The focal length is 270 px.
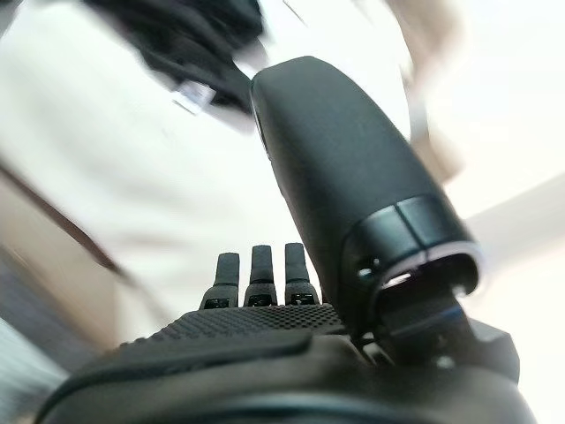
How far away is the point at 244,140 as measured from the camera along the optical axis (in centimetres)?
51.6

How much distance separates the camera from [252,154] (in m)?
0.519

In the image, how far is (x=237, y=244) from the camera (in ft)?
1.625

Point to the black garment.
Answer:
(177, 35)
